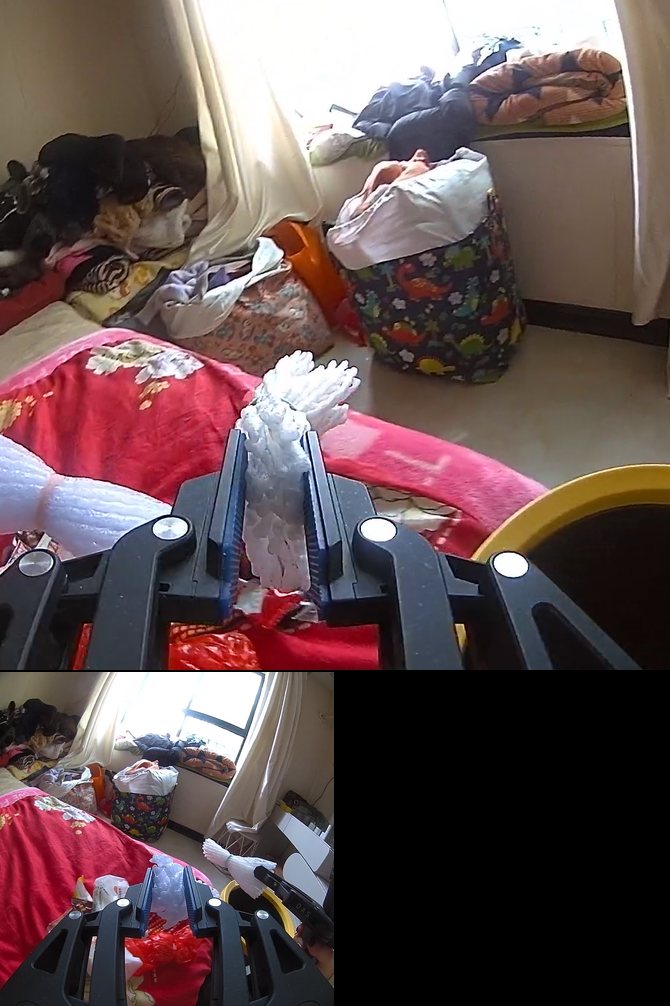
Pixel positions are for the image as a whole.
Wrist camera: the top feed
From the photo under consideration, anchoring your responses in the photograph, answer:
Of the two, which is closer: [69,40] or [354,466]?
[354,466]

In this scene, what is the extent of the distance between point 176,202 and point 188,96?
69.2 centimetres

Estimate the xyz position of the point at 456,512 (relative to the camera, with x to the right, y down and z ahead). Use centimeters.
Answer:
(9.0, 12.5, 28.5)

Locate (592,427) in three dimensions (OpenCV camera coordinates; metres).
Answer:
(0.679, 0.234, 0.978)

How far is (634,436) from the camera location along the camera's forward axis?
897mm

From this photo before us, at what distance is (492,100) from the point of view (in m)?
1.187

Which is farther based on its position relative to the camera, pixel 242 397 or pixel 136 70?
pixel 136 70

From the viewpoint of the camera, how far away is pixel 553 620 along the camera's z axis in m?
0.058

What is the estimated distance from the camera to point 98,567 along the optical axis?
0.066 meters

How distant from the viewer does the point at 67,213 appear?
146.8cm

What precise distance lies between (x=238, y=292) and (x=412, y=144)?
771 millimetres

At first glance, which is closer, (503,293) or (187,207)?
(503,293)

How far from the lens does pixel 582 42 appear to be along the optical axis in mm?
946

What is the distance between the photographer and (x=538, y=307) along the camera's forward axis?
4.579 ft

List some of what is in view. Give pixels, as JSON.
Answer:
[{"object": "yellow-rimmed bin", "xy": [652, 482]}]

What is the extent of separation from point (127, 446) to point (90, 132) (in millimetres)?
2417

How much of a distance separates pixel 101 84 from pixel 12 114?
1.908 ft

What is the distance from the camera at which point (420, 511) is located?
0.290 metres
